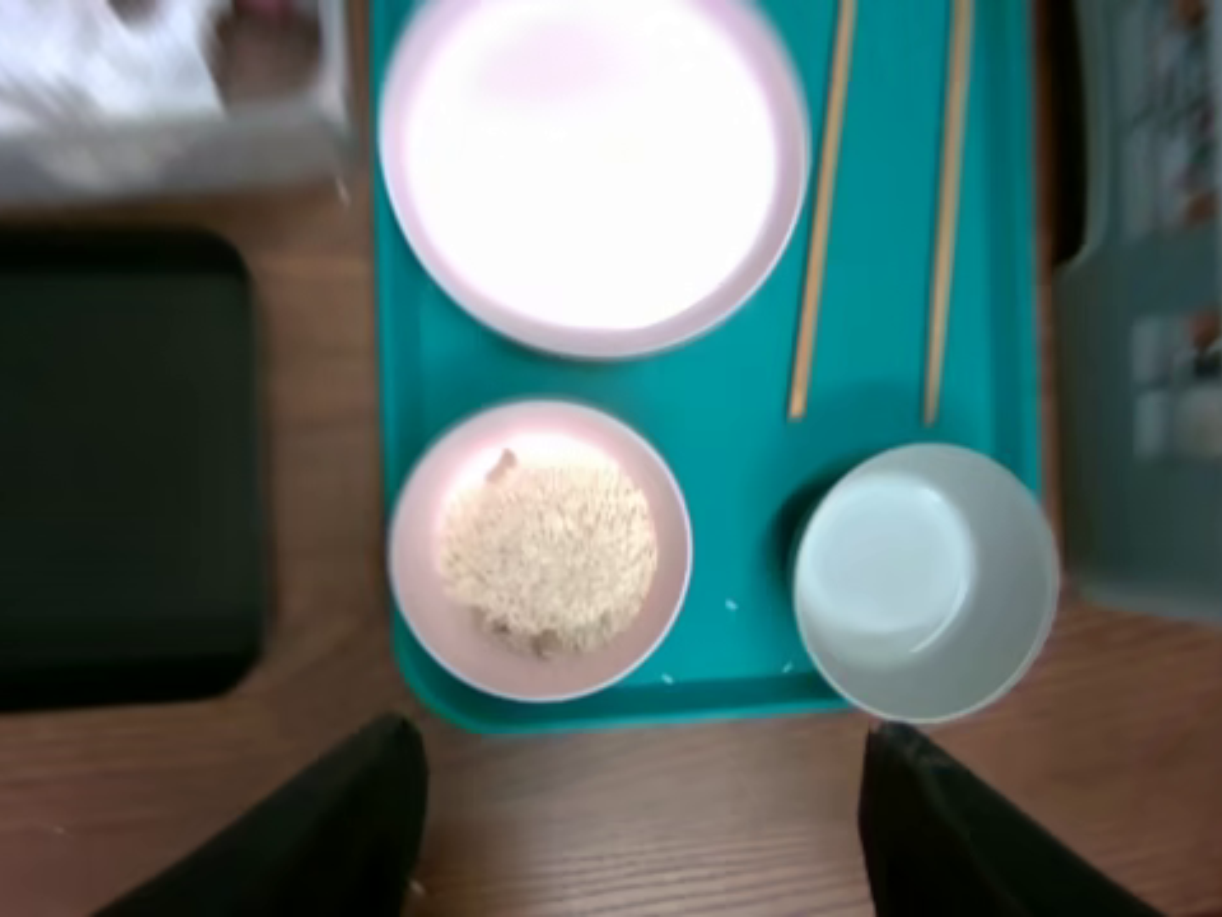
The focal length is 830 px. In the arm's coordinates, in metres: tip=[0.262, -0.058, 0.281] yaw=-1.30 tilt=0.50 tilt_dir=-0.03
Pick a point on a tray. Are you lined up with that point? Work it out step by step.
Tray: pixel (698, 396)
Where the gripper would land: (546, 550)
Error right in the image ≈ 0.070 m
Error up in the image ≈ 0.071 m
Image right, in the arm's axes = (cos(yaw), sin(yaw)) = (cos(-1.30), sin(-1.30)) = (0.267, -0.964)
Image up, in the arm's axes = (-sin(yaw), cos(yaw)) = (0.964, 0.267)
Move = error right · image right + error up · image up = 0.070 · (0.267, -0.964) + 0.071 · (0.964, 0.267) = (0.087, -0.049) m
Goal = tip + move = (0.262, -0.058) + (0.087, -0.049) = (0.349, -0.107) m
Length of the move = √(0.087² + (-0.049)²) = 0.100 m
Lined up (within 0.02 m)? 0.100 ≥ 0.02, so no
